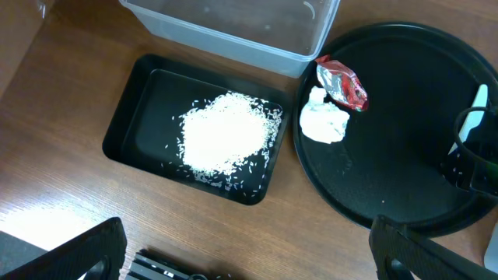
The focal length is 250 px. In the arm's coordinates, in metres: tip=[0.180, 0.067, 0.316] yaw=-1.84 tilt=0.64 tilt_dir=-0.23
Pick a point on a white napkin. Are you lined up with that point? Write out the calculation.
White napkin: pixel (324, 120)
Spot straight below the gripper: (254, 196)
Offset right in the picture ≈ 0.111 m
Offset up in the picture ≈ 0.121 m
Picture right, in the arm's axes = (cos(yaw), sin(yaw)) = (cos(-1.84), sin(-1.84)) = (-0.266, -0.964)
Picture up, in the arm's axes = (-sin(yaw), cos(yaw)) = (0.964, -0.266)
Move = offset right * picture right + offset up * picture up = 0.111 * (-0.266, -0.964) + 0.121 * (0.964, -0.266) = (0.087, -0.139) m
New position = tip + move = (0.180, 0.067) + (0.087, -0.139) = (0.267, -0.072) m
Length of the move = sqrt(0.087^2 + (-0.139)^2) = 0.164 m
Lined up (within 0.02 m)? 0.164 >= 0.02, so no
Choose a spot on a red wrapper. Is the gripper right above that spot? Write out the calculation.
Red wrapper: pixel (338, 78)
Spot straight below the gripper: (254, 196)
Offset right in the picture ≈ 0.134 m
Offset up in the picture ≈ 0.190 m
Picture right, in the arm's axes = (cos(yaw), sin(yaw)) = (cos(-1.84), sin(-1.84)) = (-0.266, -0.964)
Picture up, in the arm's axes = (-sin(yaw), cos(yaw)) = (0.964, -0.266)
Move = offset right * picture right + offset up * picture up = 0.134 * (-0.266, -0.964) + 0.190 * (0.964, -0.266) = (0.148, -0.180) m
New position = tip + move = (0.180, 0.067) + (0.148, -0.180) = (0.328, -0.113) m
Length of the move = sqrt(0.148^2 + (-0.180)^2) = 0.233 m
Lined up (within 0.02 m)? 0.233 >= 0.02, so no
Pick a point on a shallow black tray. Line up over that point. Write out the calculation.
Shallow black tray: pixel (168, 84)
Spot straight below the gripper: (254, 196)
Offset right in the picture ≈ -0.155 m
Offset up in the picture ≈ 0.192 m
Picture right, in the arm's axes = (cos(yaw), sin(yaw)) = (cos(-1.84), sin(-1.84)) = (-0.266, -0.964)
Picture up, in the arm's axes = (-sin(yaw), cos(yaw)) = (0.964, -0.266)
Move = offset right * picture right + offset up * picture up = -0.155 * (-0.266, -0.964) + 0.192 * (0.964, -0.266) = (0.226, 0.098) m
New position = tip + move = (0.180, 0.067) + (0.226, 0.098) = (0.406, 0.165) m
Length of the move = sqrt(0.226^2 + 0.098^2) = 0.246 m
Lined up to begin with (within 0.02 m)? 0.246 >= 0.02, so no
